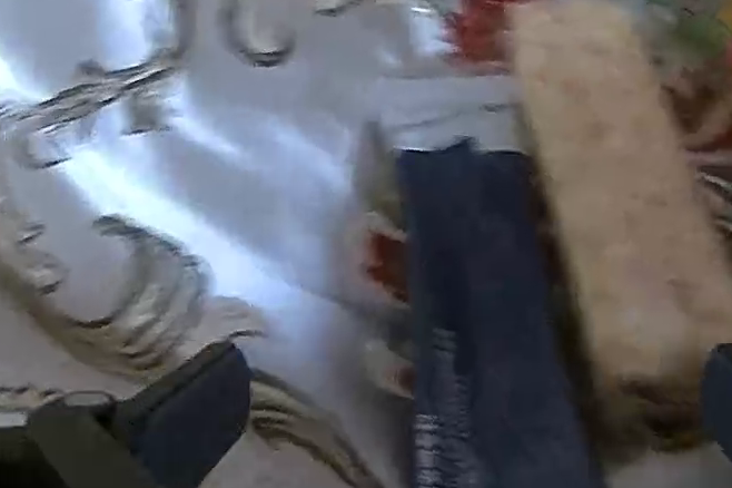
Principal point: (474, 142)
> Along the camera axes (x right, y down, z forward), how far is the rice bar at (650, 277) from the camera in each direction? Give signed values in mm.
36, 26, 168
